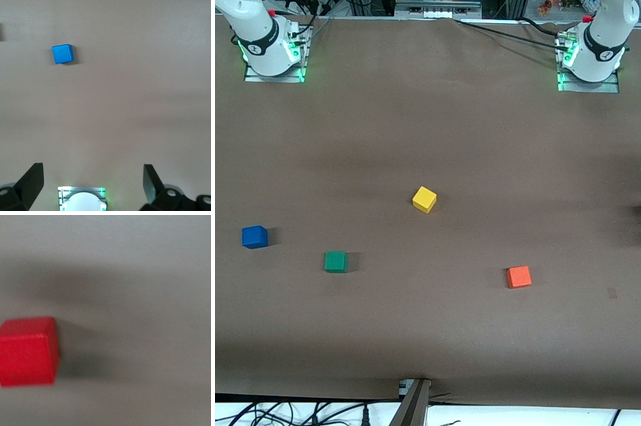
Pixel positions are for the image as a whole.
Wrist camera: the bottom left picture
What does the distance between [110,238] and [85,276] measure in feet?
0.129

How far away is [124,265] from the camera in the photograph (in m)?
0.264

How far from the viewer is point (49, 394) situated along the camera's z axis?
0.299m

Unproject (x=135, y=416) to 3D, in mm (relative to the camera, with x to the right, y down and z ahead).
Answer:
(32, 106, 313)

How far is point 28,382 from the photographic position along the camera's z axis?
0.242 meters

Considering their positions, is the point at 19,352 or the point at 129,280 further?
the point at 129,280

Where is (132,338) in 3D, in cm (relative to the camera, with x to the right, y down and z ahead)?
(2.6, 1.8, 28.5)

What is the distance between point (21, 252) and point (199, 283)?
0.538 feet

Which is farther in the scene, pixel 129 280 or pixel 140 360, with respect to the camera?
pixel 140 360

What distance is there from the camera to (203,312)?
0.282 metres

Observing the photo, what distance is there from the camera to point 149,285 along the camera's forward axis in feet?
0.888

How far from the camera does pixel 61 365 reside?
11.40 inches

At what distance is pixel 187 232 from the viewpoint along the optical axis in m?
0.259

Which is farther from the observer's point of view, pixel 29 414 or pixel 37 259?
pixel 29 414

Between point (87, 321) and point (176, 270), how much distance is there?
94 millimetres

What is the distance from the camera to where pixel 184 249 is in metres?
0.263

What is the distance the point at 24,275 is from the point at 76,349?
0.088 metres
